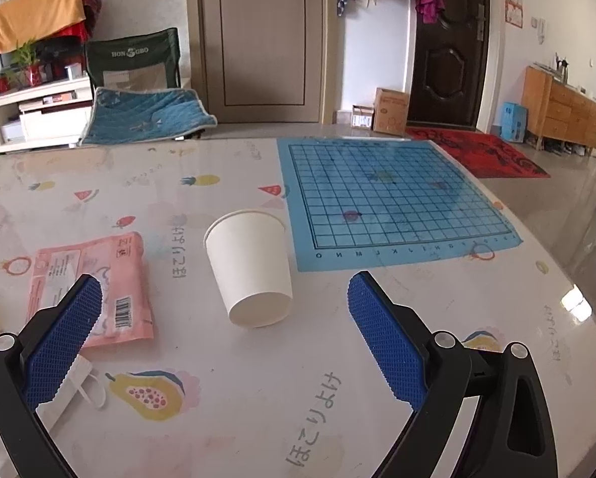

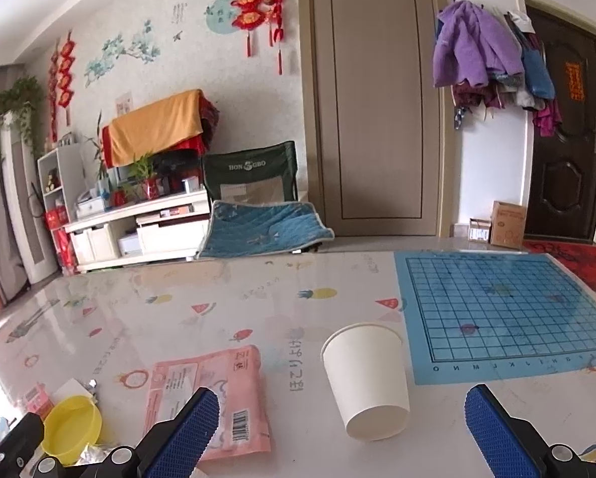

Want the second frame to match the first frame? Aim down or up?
down
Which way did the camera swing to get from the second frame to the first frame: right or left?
right
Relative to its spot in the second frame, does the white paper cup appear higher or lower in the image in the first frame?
higher
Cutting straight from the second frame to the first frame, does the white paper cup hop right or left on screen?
left
